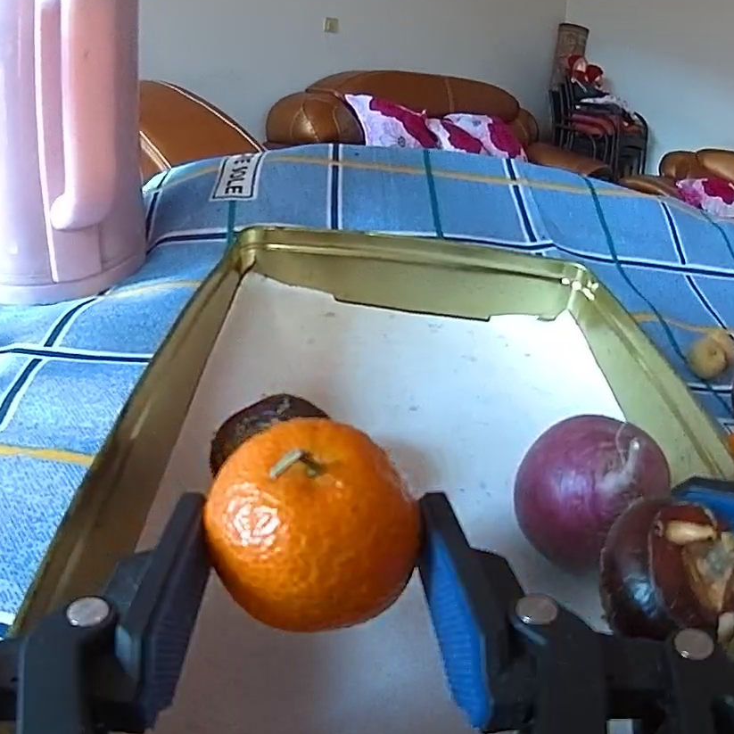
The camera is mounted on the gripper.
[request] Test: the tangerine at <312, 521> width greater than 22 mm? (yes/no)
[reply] Yes.
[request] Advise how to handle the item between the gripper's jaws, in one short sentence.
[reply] Hold the orange citrus fruit with light, even pressure so its skin isn't bruised or split.
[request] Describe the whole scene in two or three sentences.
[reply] A gripper with black and blue jaws holds an orange citrus fruit over a gold-rimmed tray with a pale lining, which also holds a purple onion and other dark, round items. The tray sits on a blue checked cloth beside a pink jug with a handle. Brown sofas with pink and white cushions and a stack of chairs are in the background.
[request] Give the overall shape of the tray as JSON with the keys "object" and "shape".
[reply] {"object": "tray", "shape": "rectangular"}
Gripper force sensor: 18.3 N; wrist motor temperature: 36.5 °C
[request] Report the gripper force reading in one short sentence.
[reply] The gripper force reading is 18.3 N.
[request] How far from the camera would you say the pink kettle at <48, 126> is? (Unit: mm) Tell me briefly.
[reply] Approximately 251 mm.
